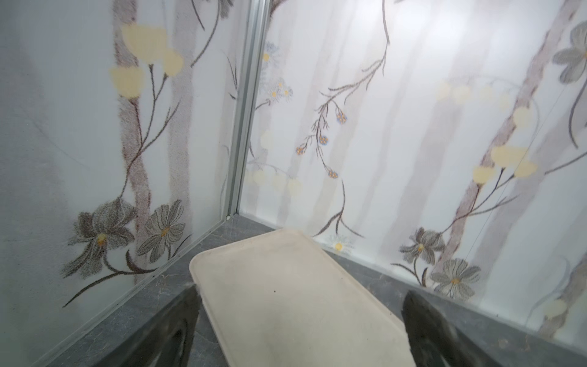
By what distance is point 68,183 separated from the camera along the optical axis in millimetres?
229

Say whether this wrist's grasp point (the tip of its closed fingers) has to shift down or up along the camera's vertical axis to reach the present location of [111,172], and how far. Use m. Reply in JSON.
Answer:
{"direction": "up", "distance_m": 0.062}

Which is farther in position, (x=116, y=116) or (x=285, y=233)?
(x=285, y=233)

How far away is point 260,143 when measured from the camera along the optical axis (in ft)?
1.748

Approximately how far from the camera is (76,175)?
0.768ft

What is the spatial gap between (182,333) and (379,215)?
19.37 inches

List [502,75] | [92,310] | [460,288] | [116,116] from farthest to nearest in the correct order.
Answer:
1. [460,288]
2. [502,75]
3. [92,310]
4. [116,116]

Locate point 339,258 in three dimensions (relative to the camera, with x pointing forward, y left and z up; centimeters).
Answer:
(49.8, -9.5, -17.5)

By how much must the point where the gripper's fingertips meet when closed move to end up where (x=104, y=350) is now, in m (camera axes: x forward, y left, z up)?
(0.144, 0.227, -0.133)

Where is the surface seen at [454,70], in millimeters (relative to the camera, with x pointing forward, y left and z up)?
(405, -305, 206)

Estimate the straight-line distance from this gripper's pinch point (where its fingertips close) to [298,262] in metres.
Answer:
0.374

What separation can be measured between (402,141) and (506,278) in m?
0.382

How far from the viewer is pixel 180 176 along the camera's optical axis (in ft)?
1.265

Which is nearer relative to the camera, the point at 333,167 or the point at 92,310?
the point at 92,310

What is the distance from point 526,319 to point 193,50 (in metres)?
0.875

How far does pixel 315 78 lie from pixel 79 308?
1.758 feet

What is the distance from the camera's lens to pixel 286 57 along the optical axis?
46.4cm

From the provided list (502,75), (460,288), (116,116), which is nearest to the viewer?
(116,116)

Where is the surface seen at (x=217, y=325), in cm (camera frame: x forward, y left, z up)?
(29.4, 11.9, -19.3)

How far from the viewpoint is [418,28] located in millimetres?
401

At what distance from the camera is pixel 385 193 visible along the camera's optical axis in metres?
0.495

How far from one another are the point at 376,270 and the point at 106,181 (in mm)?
545

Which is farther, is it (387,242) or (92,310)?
(387,242)

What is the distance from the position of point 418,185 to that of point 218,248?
0.457 meters

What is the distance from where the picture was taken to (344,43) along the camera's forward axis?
43.4 centimetres

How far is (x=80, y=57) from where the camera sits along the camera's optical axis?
209 millimetres

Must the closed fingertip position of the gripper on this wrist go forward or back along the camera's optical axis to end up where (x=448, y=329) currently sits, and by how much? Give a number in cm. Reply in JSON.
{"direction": "back", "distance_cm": 2.3}
